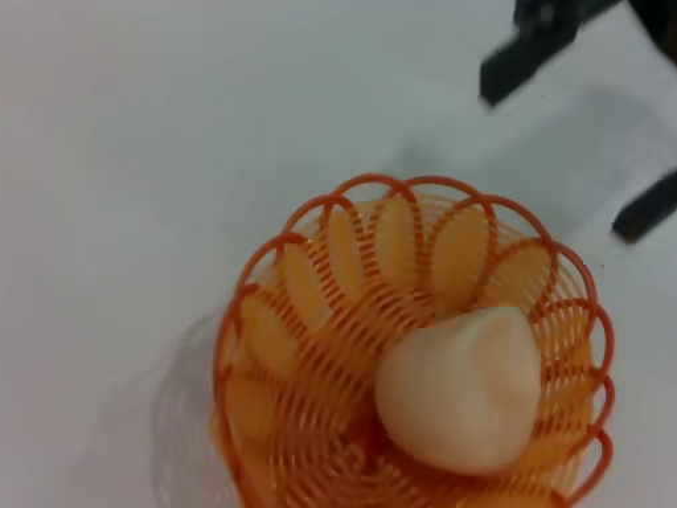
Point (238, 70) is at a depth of 434 mm.
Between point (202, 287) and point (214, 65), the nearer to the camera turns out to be point (202, 287).
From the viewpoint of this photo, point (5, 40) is 398 mm away.
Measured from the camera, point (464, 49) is 517 mm away.
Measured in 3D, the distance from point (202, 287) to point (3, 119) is 122 mm.
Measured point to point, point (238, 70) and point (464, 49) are 162 mm apart.
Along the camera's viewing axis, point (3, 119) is 360 mm out.
